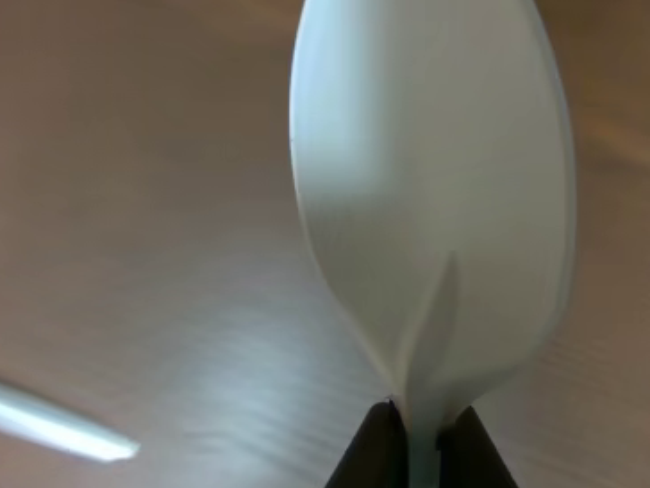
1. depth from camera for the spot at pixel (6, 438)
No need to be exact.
around 277mm
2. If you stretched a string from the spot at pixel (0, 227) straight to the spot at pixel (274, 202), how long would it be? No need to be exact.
around 114mm
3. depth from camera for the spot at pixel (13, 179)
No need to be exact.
around 261mm
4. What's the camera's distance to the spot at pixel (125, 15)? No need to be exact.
around 249mm
